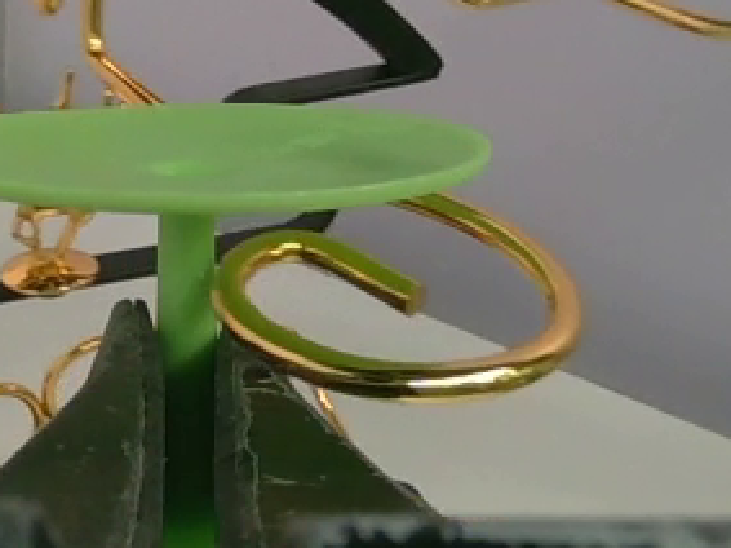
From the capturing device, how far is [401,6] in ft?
1.913

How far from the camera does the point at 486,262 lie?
2.090 ft

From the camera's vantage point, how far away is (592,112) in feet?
1.880

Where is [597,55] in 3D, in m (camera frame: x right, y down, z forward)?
(0.123, -0.118, 0.558)

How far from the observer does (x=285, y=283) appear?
60.1 cm

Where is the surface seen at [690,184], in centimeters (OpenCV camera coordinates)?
(17.3, -4.9, 57.2)

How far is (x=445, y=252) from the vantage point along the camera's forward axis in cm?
64.5

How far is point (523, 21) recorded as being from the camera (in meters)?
0.563

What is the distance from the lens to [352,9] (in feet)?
0.742

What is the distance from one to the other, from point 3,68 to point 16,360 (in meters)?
0.309

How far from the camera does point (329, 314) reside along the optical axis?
0.583 m

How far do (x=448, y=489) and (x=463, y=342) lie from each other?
12.0 centimetres

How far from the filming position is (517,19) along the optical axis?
0.564 metres

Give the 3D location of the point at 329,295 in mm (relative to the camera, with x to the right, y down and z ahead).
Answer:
(-23, 13, 599)

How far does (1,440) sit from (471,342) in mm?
268

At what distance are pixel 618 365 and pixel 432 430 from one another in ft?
0.555

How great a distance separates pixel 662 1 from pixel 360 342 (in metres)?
0.238

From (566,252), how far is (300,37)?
205 millimetres
